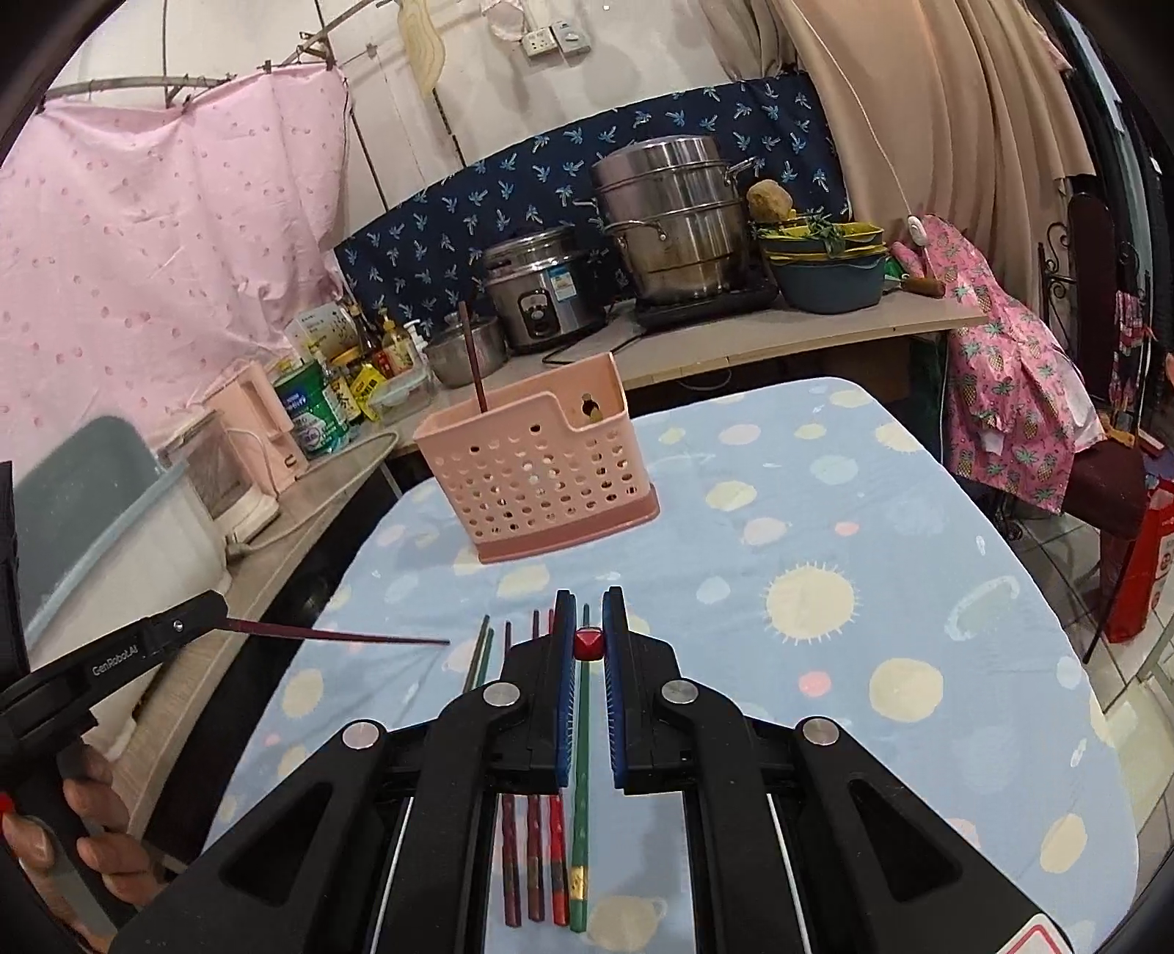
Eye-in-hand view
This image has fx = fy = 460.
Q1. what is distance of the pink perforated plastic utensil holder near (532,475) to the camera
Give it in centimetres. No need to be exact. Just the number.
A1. 39

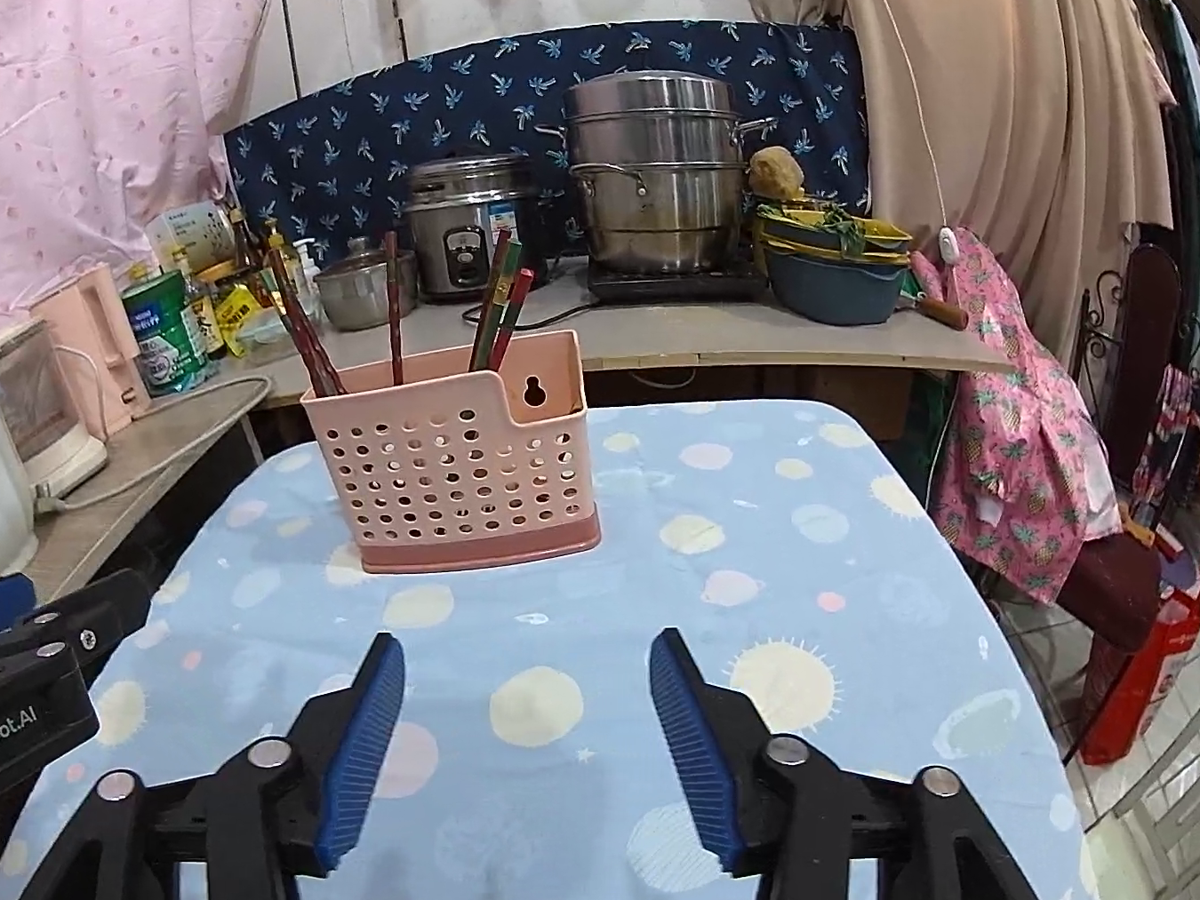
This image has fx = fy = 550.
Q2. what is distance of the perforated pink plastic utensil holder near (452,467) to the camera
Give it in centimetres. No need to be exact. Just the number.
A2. 36

